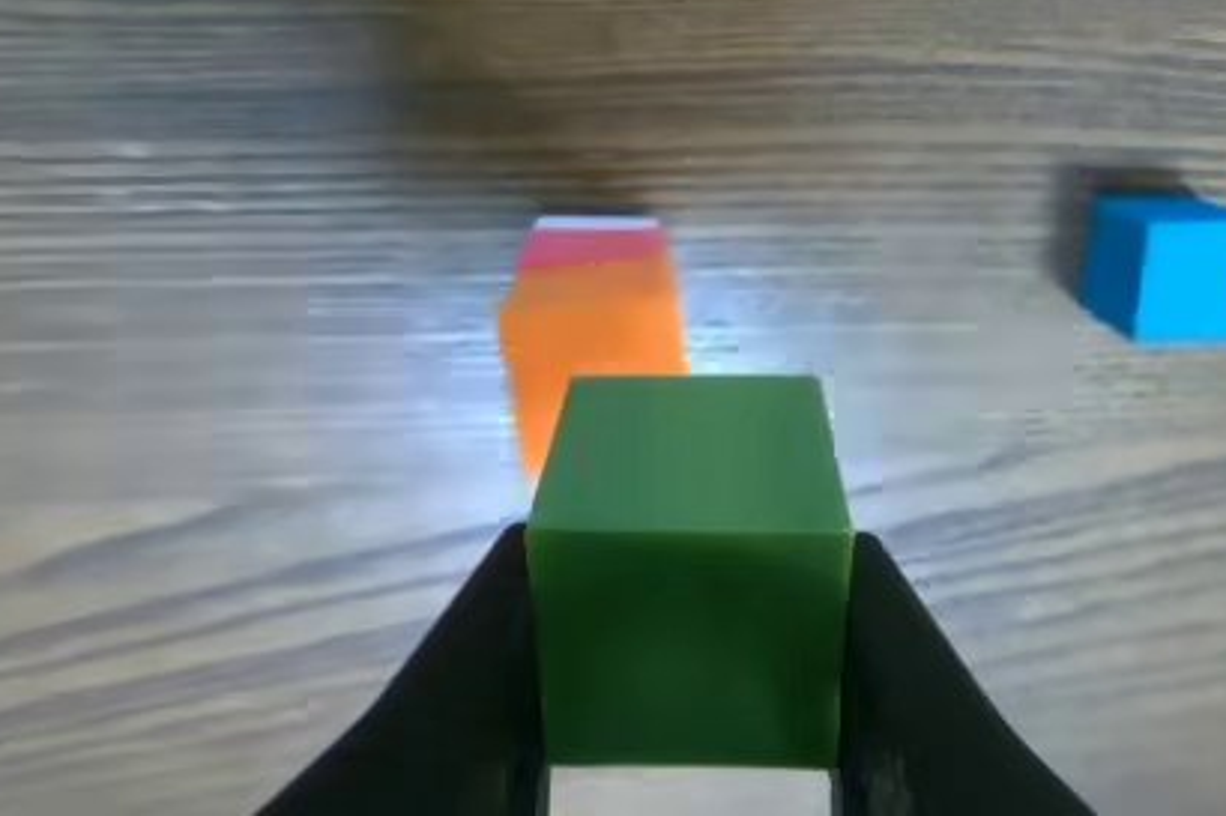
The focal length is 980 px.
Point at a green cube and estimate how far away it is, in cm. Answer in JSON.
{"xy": [686, 536], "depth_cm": 8.2}
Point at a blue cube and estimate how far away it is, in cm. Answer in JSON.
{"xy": [1179, 249], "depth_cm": 19.8}
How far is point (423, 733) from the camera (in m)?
0.067
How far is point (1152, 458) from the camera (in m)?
0.238
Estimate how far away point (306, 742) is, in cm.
24.4
